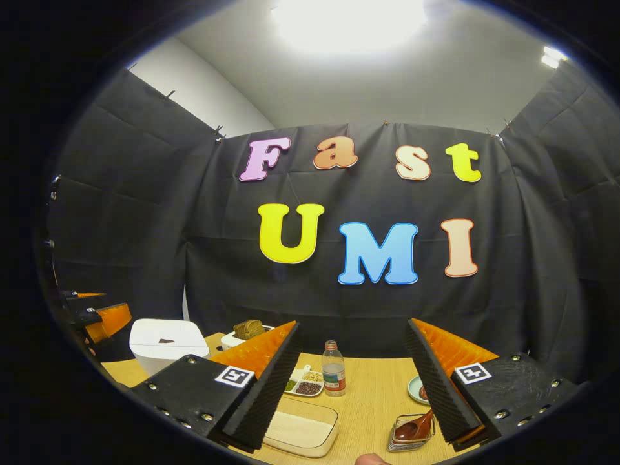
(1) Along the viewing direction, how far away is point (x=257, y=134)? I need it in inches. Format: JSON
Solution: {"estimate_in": 49.1}
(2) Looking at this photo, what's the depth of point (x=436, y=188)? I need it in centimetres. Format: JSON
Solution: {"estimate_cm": 87.5}
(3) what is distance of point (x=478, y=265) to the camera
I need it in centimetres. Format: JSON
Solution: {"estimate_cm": 70.0}
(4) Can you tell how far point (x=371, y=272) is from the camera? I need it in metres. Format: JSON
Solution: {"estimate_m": 0.875}
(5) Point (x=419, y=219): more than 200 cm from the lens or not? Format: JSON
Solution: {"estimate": false}
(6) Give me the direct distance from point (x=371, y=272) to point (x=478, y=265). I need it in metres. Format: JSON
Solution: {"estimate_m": 0.515}
